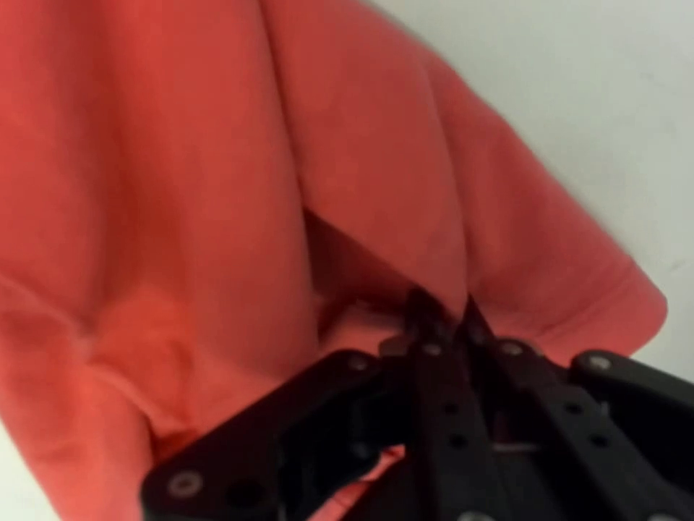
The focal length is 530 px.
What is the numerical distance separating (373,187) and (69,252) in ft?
0.27

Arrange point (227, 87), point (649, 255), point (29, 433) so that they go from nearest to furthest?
point (227, 87) < point (29, 433) < point (649, 255)

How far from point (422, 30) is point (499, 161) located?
4.1cm

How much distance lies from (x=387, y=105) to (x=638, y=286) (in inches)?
3.81

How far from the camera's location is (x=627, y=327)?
16.7 cm

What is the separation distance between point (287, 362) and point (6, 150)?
8.9 centimetres

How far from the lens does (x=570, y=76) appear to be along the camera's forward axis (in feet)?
0.51

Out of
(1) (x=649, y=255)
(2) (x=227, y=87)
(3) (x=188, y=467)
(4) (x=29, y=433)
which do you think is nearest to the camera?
(3) (x=188, y=467)

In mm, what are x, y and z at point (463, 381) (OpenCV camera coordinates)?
(24, 25, 108)

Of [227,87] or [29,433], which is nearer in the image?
[227,87]

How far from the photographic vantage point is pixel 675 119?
168 millimetres

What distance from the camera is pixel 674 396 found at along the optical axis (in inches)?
4.25

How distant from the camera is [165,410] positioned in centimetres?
14.9

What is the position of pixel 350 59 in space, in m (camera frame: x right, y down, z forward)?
(0.001, -0.049, 0.131)

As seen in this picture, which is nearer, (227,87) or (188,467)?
(188,467)

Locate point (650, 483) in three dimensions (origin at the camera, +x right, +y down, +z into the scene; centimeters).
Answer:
(4.4, 3.2, 7.7)

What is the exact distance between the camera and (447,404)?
99 mm

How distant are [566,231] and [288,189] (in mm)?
81

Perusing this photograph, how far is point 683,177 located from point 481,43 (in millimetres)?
86

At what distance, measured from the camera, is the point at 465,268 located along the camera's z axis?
14.6cm

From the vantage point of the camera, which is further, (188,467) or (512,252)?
(512,252)

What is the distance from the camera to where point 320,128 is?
5.26 inches

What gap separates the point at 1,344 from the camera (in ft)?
0.46
